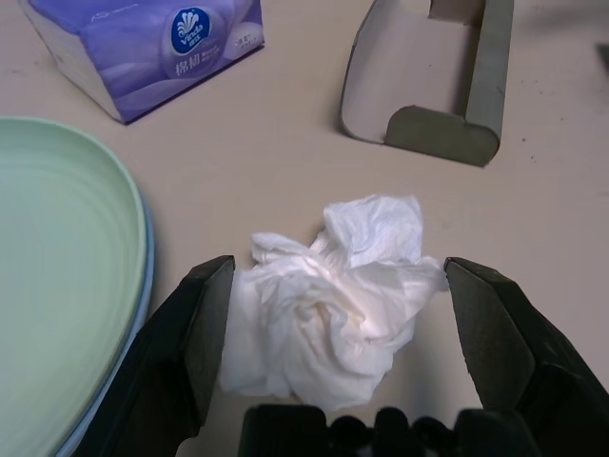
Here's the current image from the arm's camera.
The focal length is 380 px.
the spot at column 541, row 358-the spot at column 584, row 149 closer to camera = spot at column 541, row 358
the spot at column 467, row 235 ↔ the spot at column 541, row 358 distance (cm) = 10.8
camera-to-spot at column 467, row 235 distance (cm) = 17.3
